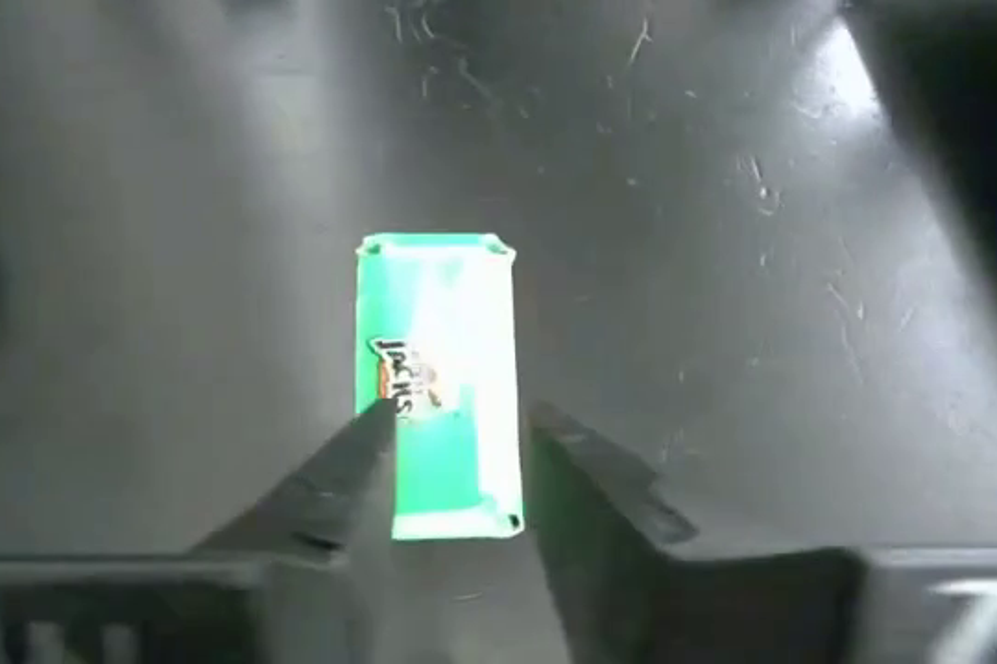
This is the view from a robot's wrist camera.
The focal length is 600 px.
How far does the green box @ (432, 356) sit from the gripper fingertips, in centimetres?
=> It measures 3.7 centimetres.
